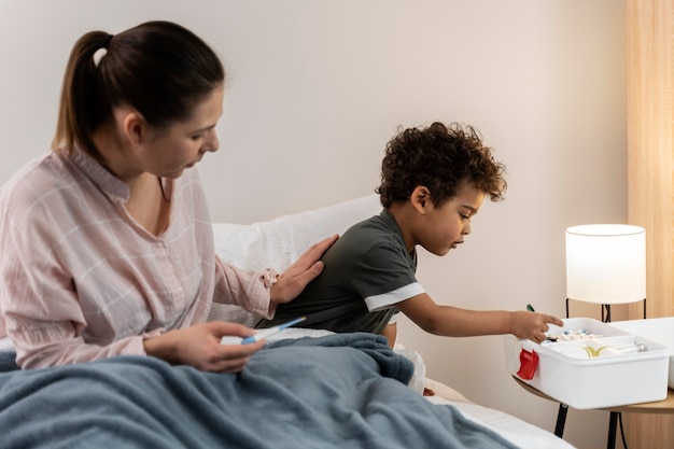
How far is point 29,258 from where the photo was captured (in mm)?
1303

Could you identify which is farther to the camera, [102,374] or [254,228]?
[254,228]

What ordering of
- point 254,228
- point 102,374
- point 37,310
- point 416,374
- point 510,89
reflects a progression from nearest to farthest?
1. point 102,374
2. point 37,310
3. point 416,374
4. point 254,228
5. point 510,89

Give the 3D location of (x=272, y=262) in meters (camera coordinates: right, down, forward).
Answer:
(-0.15, 0.09, 2.04)

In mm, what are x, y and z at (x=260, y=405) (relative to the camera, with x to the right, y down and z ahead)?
(-109, 256, 1239)

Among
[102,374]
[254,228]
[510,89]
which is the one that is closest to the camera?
[102,374]

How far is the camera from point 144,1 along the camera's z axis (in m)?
2.29

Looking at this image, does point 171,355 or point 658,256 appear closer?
point 171,355

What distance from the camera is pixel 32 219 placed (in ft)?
4.35

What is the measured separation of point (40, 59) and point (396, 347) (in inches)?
46.1

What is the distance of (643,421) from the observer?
2617 millimetres

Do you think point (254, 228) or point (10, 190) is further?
point (254, 228)

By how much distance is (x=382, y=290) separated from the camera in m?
1.89

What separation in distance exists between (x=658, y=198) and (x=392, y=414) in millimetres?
1552

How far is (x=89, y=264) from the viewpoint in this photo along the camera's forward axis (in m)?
1.38

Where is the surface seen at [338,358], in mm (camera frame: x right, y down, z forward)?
(3, 217, 1427)

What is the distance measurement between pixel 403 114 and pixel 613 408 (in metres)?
1.07

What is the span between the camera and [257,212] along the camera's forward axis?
2.43m

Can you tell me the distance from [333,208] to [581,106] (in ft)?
3.27

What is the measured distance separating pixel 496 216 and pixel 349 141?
0.53 meters

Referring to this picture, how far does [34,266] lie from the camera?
51.3 inches

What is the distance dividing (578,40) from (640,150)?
0.40 meters

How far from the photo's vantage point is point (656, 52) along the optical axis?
2465mm
